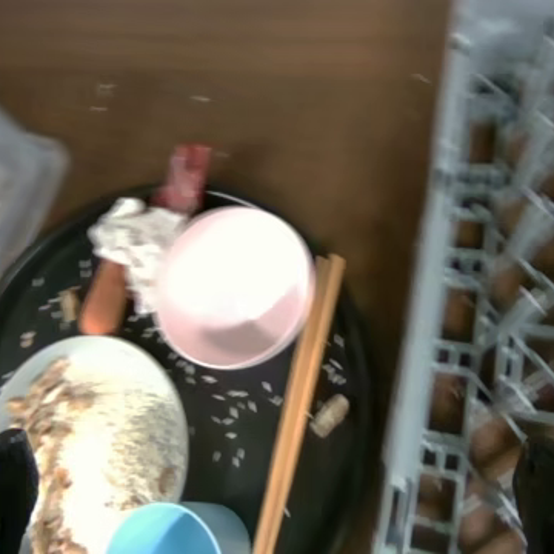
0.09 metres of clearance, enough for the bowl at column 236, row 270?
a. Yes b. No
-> b
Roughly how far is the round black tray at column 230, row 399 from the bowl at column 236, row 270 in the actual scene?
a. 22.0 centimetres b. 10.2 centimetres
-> b
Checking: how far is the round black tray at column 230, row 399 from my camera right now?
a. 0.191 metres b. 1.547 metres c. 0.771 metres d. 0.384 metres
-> d
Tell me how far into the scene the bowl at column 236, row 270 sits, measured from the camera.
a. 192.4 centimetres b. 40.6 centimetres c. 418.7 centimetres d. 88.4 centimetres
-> b
